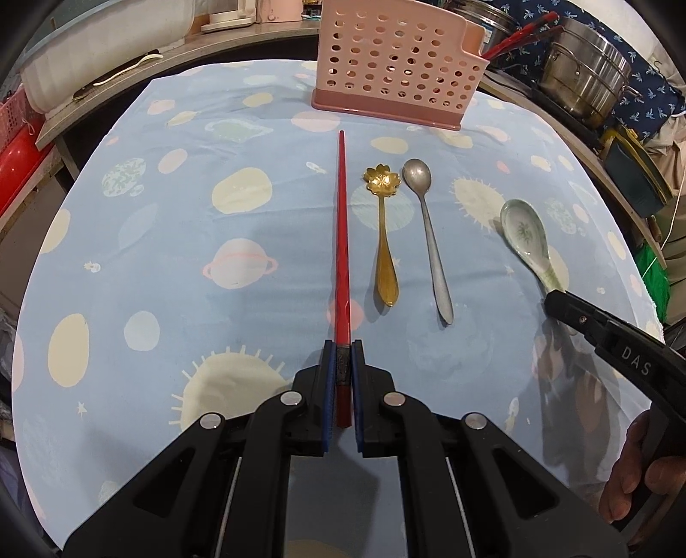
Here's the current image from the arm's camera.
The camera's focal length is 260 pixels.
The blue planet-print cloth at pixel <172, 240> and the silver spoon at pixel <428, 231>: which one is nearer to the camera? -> The blue planet-print cloth
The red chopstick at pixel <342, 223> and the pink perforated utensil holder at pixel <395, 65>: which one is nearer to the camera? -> The red chopstick
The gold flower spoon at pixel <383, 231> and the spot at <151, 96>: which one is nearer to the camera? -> The gold flower spoon at pixel <383, 231>
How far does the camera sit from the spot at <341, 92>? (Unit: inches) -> 9.1in
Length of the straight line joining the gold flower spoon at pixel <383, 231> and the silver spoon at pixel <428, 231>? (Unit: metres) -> 0.034m
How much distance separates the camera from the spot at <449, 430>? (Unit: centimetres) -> 6.5cm
